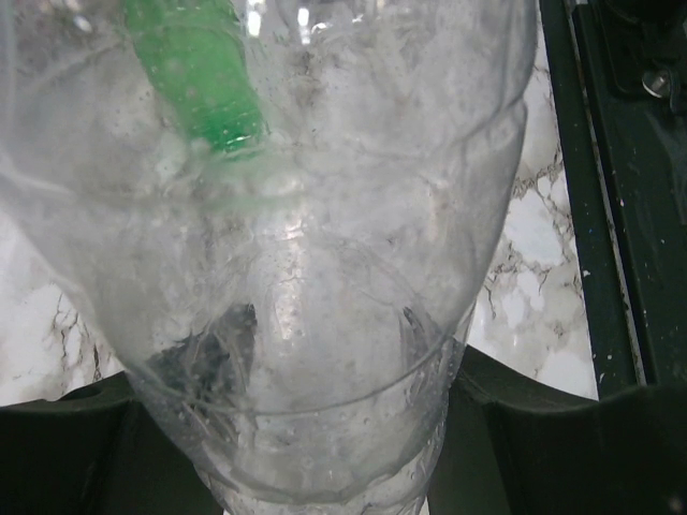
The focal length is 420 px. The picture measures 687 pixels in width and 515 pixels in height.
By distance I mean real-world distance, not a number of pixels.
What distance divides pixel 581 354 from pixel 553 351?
0.02m

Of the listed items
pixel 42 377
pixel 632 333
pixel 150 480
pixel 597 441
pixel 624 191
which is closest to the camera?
pixel 597 441

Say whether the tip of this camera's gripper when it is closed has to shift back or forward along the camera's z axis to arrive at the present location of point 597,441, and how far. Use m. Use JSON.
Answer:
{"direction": "back", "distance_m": 0.109}

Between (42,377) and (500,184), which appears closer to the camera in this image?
(42,377)

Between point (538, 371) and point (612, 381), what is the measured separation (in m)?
0.05

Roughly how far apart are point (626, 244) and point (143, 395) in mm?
321

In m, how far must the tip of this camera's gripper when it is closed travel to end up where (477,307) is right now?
0.15

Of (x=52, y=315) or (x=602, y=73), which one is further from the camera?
(x=602, y=73)

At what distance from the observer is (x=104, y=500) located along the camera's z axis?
63 millimetres

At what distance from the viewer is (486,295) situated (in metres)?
0.27

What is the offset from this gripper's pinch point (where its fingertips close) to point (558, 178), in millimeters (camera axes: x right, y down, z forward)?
(162, -80, 157)

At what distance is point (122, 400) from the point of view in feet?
0.23

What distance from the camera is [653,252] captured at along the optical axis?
0.947ft

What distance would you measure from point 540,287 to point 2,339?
0.34 m

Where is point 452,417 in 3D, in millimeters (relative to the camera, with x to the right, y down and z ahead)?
(21, 31, 85)

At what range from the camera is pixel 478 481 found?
0.07 m

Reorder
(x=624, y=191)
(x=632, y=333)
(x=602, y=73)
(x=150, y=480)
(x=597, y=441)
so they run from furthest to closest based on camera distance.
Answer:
(x=602, y=73) → (x=624, y=191) → (x=632, y=333) → (x=150, y=480) → (x=597, y=441)

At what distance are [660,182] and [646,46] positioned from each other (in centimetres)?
12.8

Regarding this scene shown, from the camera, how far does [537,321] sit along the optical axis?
26.5 cm

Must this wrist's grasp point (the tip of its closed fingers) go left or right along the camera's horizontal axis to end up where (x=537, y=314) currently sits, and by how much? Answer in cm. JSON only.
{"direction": "right", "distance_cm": 12.8}

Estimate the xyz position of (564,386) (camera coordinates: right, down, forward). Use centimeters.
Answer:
(13.1, 7.5, 25.1)

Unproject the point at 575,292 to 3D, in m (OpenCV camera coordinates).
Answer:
(0.150, 0.019, 0.274)

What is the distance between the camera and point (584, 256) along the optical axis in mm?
288

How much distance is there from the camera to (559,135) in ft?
1.06

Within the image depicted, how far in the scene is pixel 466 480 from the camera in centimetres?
7.4

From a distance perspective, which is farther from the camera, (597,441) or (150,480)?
(150,480)

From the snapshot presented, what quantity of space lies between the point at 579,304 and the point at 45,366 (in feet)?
1.09
